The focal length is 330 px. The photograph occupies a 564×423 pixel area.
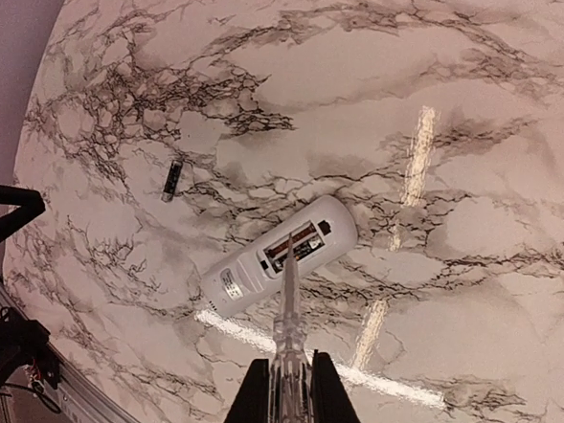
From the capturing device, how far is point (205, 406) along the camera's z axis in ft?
0.981

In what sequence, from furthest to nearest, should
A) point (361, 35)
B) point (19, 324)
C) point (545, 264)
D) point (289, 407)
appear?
point (361, 35) → point (545, 264) → point (19, 324) → point (289, 407)

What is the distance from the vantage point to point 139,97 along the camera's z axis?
1.129ft

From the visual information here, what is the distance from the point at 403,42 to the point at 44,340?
1.030 feet

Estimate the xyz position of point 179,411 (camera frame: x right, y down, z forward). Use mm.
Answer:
(-114, 226, 313)

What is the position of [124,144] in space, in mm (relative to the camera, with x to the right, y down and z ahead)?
(-183, -78, 349)

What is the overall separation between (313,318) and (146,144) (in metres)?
0.247

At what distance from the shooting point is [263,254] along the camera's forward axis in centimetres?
25.7

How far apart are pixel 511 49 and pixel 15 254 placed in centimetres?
76.4

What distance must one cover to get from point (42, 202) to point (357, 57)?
0.261 m

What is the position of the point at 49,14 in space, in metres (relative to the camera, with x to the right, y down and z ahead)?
(-0.497, -0.415, 0.493)

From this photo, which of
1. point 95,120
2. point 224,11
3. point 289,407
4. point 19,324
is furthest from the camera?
point 95,120

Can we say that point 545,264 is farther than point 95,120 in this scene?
No

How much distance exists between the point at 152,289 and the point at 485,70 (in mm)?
374

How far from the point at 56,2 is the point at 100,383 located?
738 mm

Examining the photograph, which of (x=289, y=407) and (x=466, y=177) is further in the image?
(x=466, y=177)

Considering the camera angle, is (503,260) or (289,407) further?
(503,260)

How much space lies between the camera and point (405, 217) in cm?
23.5

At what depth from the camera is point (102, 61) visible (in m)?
0.379

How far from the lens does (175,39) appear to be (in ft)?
1.074

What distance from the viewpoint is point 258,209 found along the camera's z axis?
0.923 feet

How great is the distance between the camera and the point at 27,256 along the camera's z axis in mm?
448

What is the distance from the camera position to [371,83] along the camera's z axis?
24.7 cm
